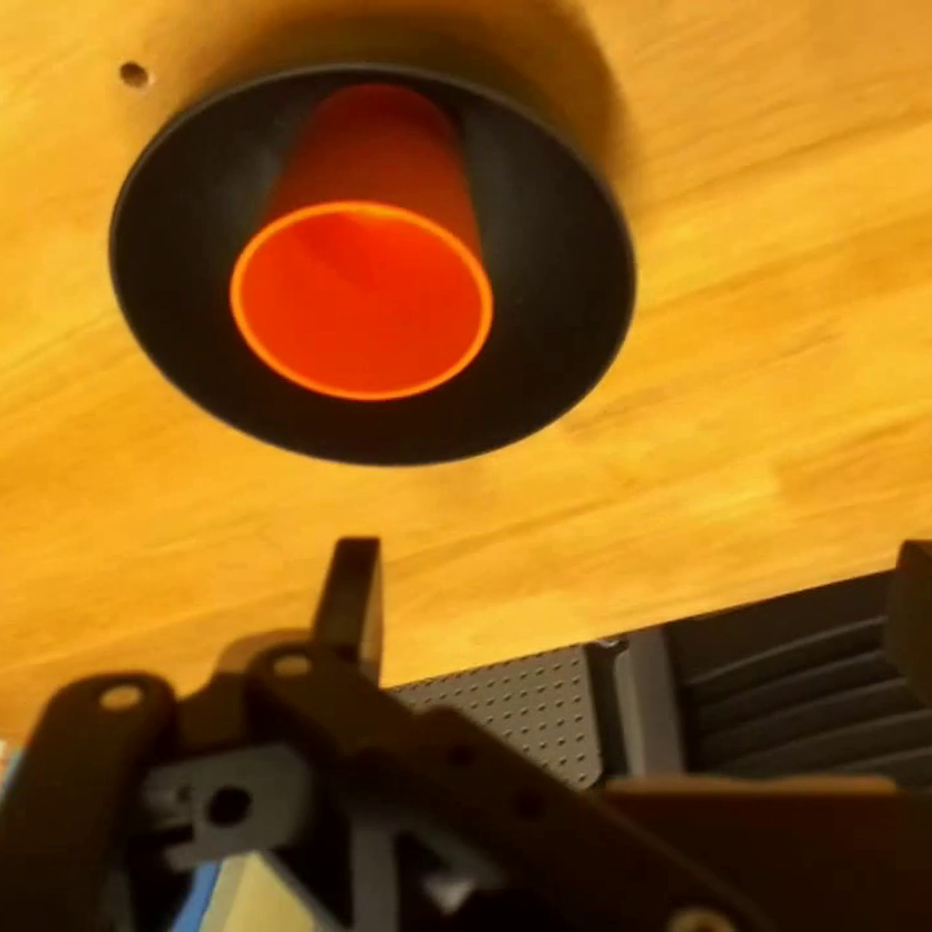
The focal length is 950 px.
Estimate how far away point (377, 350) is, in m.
0.318
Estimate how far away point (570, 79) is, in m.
0.324
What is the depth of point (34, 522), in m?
0.545
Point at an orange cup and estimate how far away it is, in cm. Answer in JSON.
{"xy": [360, 282], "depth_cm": 33.0}
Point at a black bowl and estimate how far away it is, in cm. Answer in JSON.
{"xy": [210, 163], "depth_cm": 31.5}
